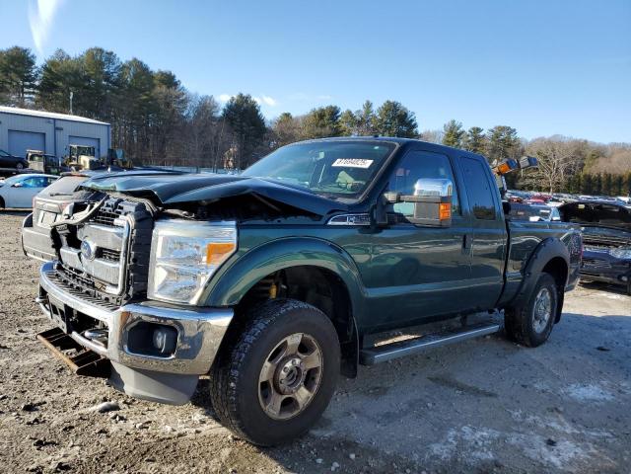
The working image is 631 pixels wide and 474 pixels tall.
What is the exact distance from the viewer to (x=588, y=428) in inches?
150

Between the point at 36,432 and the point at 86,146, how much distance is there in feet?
156

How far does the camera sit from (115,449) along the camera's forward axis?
296cm

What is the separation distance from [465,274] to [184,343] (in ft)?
8.93

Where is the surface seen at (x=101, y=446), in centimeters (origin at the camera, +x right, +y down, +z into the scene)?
(-128, 125, 298)

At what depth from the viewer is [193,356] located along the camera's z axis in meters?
2.69

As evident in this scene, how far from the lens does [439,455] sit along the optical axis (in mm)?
3207

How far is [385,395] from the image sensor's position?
162 inches

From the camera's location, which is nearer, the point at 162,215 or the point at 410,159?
the point at 162,215

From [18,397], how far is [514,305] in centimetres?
475

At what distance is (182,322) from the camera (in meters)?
2.66

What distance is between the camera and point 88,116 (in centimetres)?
6356

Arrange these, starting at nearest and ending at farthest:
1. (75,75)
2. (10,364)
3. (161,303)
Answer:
(161,303) → (10,364) → (75,75)

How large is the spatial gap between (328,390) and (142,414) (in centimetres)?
131

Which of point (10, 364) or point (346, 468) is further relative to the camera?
point (10, 364)

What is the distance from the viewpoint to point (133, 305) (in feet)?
8.94

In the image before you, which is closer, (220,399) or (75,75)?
(220,399)

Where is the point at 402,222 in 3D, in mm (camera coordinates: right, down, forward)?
(660, -108, 3781)

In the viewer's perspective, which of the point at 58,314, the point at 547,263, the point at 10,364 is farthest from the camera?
the point at 547,263

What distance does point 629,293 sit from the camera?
31.6 feet

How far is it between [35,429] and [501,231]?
421 centimetres

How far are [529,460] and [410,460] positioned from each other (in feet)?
2.63

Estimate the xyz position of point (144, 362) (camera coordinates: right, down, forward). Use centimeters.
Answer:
(-92, 68, 269)
